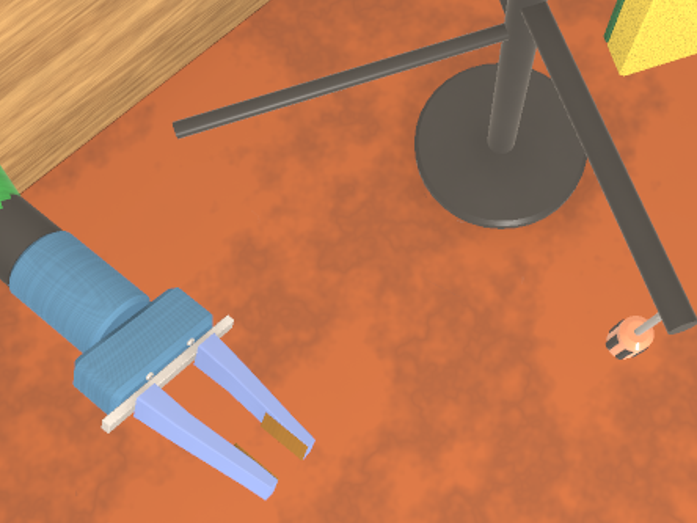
I'm trying to figure out if the surface at (190, 355) or the screwdriver located at (631, 336) is closer to the camera. Which?
Answer:
The screwdriver located at (631, 336)
I'm trying to figure out if the surface at (545, 176) or the surface at (313, 93) is closer to the camera. Which?
Answer:
The surface at (313, 93)
I'm trying to figure out if the surface at (666, 226) or the surface at (641, 33) is closer to the camera. Which?
Answer:
The surface at (641, 33)
I'm trying to figure out if the surface at (181, 332) or the surface at (189, 84) is closer to the camera. Which?
Answer:
The surface at (181, 332)
For the log: distance between the screwdriver located at (631, 336) and the surface at (189, 84)? Answer in cm.
Answer:
About 39.7 cm
distance the surface at (190, 355) and the surface at (313, 93)
Answer in cm.
Answer:
About 19.1 cm
Distance between the surface at (181, 332) and the surface at (641, 33) please
Answer in cm.
Answer:
About 33.0 cm
